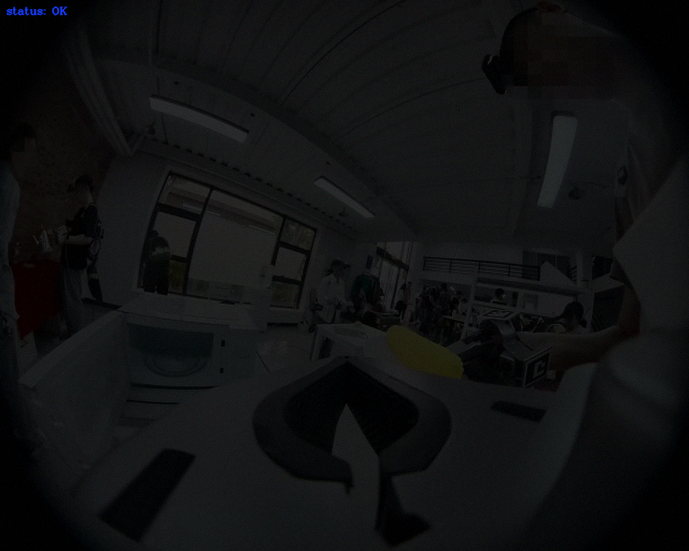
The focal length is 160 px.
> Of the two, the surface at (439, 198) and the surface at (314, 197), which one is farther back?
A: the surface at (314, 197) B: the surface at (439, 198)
A
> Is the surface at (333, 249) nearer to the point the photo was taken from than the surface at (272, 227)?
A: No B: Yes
A
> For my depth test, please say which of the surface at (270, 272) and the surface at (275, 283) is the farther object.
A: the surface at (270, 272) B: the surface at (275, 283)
B
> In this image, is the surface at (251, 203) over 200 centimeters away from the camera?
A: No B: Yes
B
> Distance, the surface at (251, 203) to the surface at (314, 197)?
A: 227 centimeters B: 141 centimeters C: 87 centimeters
B
